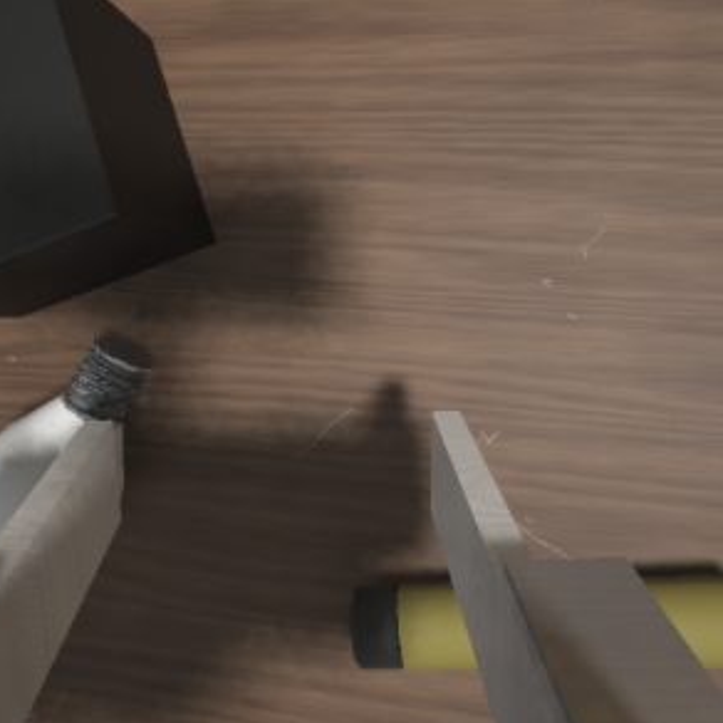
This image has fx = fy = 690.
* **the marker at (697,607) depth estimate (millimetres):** 161
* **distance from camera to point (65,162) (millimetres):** 127
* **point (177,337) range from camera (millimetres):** 188
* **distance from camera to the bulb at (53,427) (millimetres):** 164
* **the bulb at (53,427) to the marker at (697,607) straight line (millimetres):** 148
